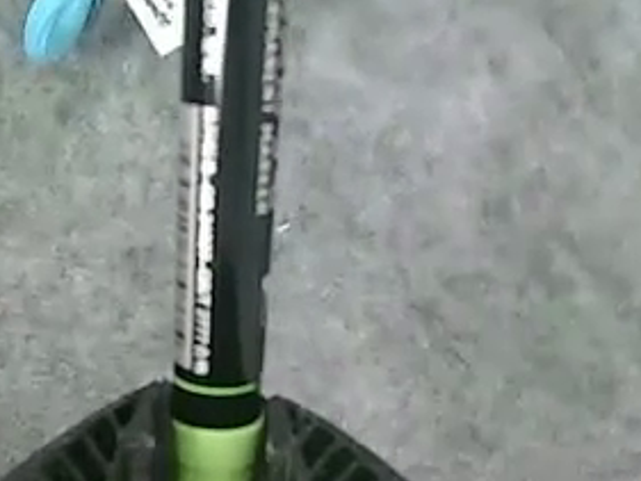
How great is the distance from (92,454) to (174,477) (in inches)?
0.57

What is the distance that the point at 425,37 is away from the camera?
218mm

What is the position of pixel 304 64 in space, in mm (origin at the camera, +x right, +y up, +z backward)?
(-3, 37, -216)

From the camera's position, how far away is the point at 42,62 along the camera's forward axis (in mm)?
211

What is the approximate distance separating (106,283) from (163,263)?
0.01 meters

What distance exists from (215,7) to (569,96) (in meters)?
0.13

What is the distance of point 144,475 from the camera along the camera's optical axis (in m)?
0.12

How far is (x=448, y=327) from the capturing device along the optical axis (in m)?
0.23

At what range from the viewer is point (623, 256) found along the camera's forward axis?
0.23 meters

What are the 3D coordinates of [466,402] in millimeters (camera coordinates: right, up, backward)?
(34, -38, -240)

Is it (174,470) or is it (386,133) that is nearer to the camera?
(174,470)

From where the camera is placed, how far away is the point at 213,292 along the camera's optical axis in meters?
0.12

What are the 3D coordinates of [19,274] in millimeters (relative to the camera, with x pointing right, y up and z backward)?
(-66, -7, -222)

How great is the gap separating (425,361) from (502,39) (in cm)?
7.4

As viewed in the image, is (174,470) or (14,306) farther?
(14,306)

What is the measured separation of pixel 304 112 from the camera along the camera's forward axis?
0.22m

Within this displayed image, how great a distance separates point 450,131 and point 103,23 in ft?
0.25

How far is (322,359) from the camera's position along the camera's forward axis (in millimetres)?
234

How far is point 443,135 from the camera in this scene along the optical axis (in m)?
0.22

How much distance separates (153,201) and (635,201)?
0.11m

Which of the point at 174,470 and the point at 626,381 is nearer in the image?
the point at 174,470
